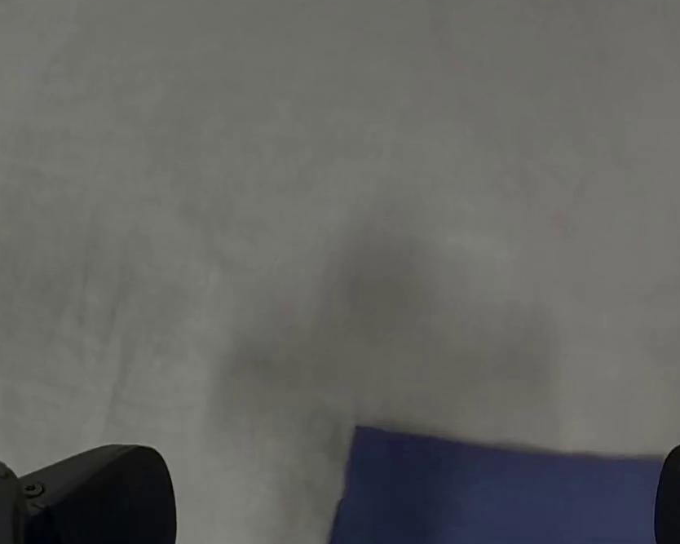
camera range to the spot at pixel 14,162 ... 30.3cm
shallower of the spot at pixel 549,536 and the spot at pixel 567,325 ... The spot at pixel 549,536
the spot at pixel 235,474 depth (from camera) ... 19.9cm
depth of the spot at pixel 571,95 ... 34.5cm
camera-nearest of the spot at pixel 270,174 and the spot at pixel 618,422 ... The spot at pixel 618,422
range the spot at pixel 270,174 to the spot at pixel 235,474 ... 18.0cm
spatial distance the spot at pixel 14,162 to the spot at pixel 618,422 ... 44.1cm
